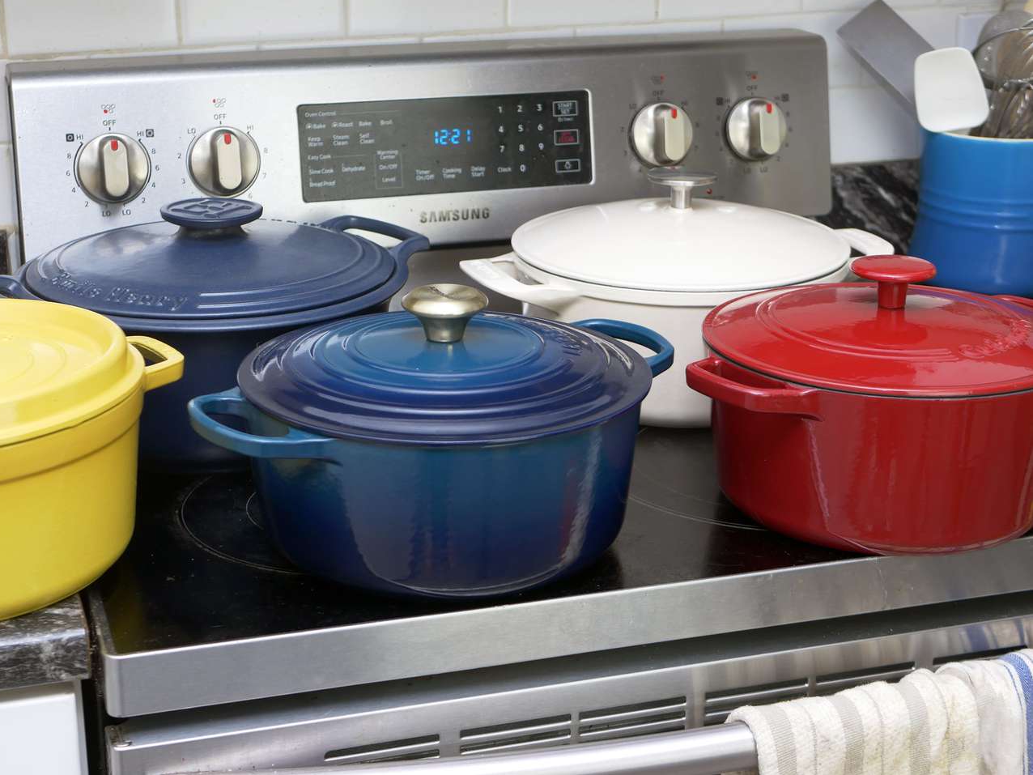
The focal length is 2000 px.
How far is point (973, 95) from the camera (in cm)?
182.4
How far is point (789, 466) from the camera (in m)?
1.393
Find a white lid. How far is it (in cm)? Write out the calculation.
Location: (681, 242)
Edge pixels: (511, 240), (848, 247)
Size in pixels = √((848 - 511)² + (247 - 240)²) = 337 px
Physical size ≈ 27.0 cm
Depth = focal length · physical size / size in pixels = 2000 · 27.0 / 337 = 160.2 cm
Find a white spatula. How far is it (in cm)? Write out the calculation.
Location: (950, 90)
Edge pixels: (940, 50), (958, 129)
Size in pixels = √((958 - 940)² + (129 - 50)²) = 81 px
Physical size ≈ 7.4 cm
Depth = focal length · physical size / size in pixels = 2000 · 7.4 / 81 = 182.7 cm
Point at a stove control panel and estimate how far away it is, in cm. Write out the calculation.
Location: (421, 128)
Edge pixels: (14, 146), (822, 116)
Size in pixels = √((822 - 14)² + (146 - 116)²) = 809 px
Physical size ≈ 73.4 cm
Depth = focal length · physical size / size in pixels = 2000 · 73.4 / 809 = 181.5 cm
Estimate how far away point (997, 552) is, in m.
1.412
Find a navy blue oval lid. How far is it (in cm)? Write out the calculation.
Location: (444, 381)
Edge pixels: (236, 381), (652, 376)
Size in pixels = √((652 - 236)² + (381 - 376)²) = 416 px
Physical size ≈ 27.7 cm
Depth = focal length · physical size / size in pixels = 2000 · 27.7 / 416 = 133.2 cm
